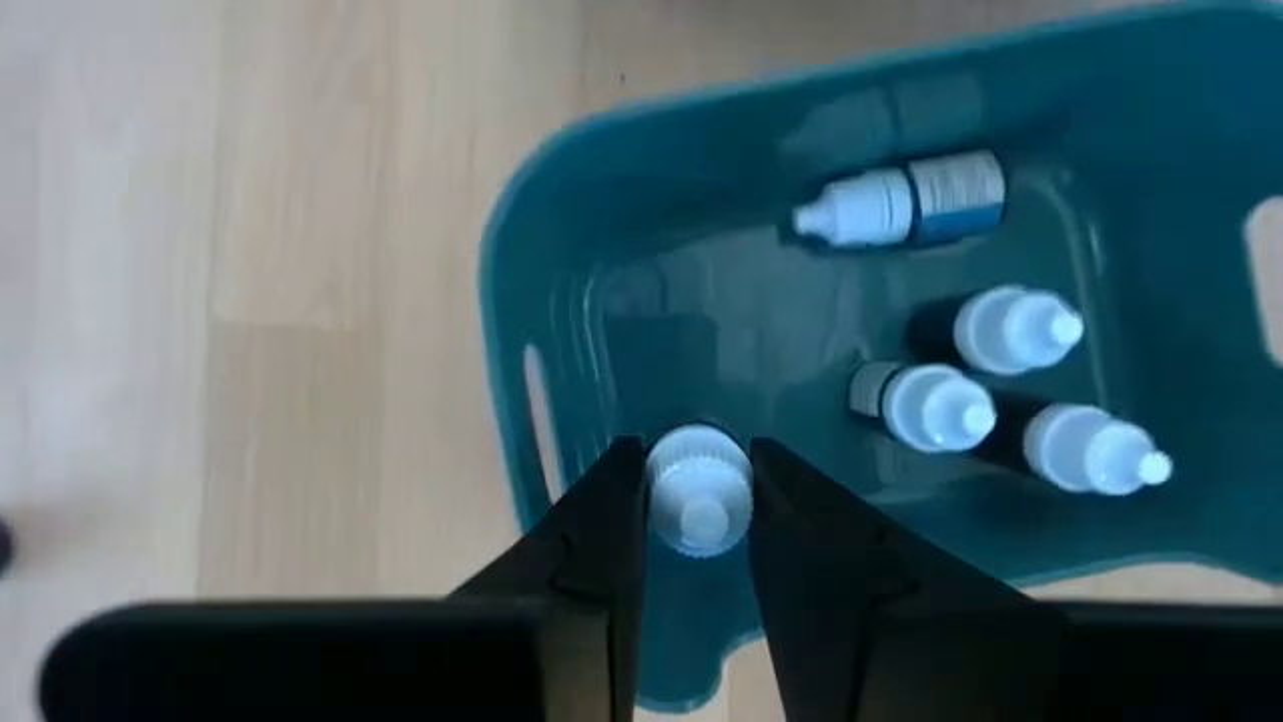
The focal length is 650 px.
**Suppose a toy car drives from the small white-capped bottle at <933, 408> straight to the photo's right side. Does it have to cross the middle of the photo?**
no

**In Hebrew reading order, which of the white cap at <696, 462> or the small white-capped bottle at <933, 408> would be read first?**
the small white-capped bottle

